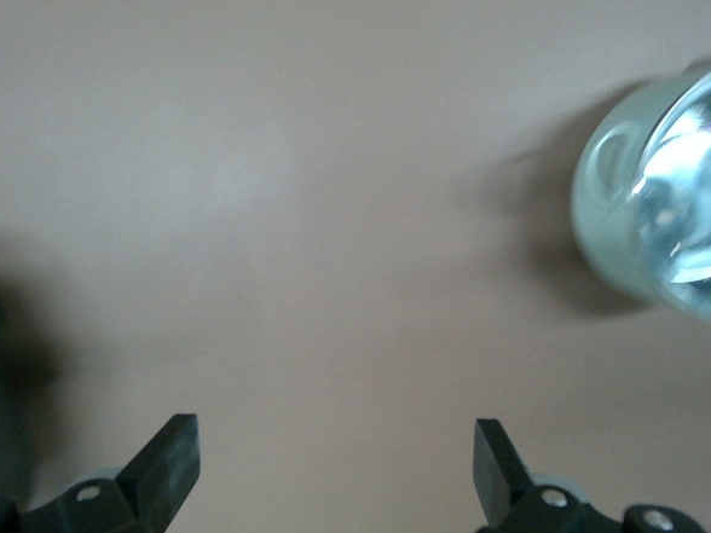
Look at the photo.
the surface at (593, 278) depth (from camera): 553 millimeters
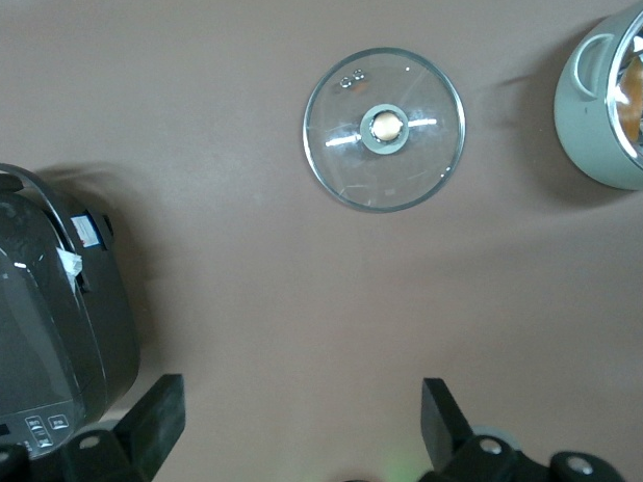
the surface at (344, 277) depth (from camera): 644 millimeters
